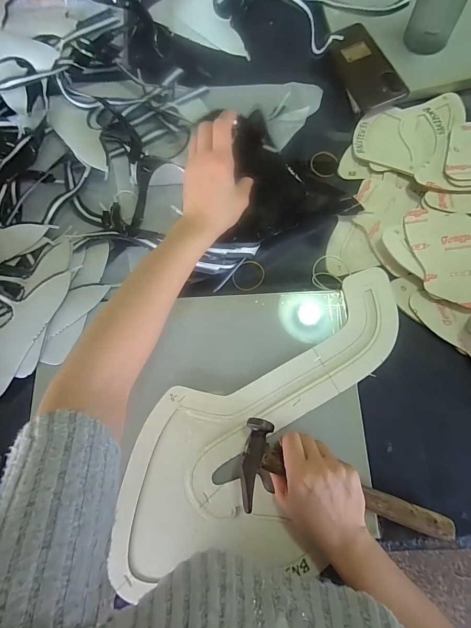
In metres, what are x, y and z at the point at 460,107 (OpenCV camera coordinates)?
(0.350, -0.321, 0.508)

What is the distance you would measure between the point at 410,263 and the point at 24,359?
51.8 cm

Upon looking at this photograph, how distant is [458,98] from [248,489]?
646mm

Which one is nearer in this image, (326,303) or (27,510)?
(27,510)

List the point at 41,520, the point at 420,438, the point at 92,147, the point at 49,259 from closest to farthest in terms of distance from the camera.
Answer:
the point at 41,520 → the point at 420,438 → the point at 49,259 → the point at 92,147

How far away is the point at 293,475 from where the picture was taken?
32.4 cm

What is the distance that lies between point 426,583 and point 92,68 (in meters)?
1.49

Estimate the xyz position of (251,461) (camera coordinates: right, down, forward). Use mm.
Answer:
(17, 154, 340)

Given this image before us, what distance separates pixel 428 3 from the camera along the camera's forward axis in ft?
1.53

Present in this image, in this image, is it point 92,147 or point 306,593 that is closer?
point 306,593

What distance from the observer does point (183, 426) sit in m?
0.39

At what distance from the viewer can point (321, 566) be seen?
34.6 centimetres

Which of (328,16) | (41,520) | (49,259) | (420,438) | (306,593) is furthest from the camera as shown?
(328,16)

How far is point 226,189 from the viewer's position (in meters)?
0.37

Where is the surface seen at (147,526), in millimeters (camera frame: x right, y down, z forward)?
(-97, 234, 360)

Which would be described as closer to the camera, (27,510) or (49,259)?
(27,510)

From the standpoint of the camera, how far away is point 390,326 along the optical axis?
0.41 meters

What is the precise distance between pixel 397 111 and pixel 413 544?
0.59 meters

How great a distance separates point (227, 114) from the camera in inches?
14.10

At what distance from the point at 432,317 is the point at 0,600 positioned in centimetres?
48.2

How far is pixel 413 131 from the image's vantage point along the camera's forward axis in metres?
0.50

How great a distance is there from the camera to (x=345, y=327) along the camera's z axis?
0.42 meters

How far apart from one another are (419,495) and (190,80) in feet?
2.31
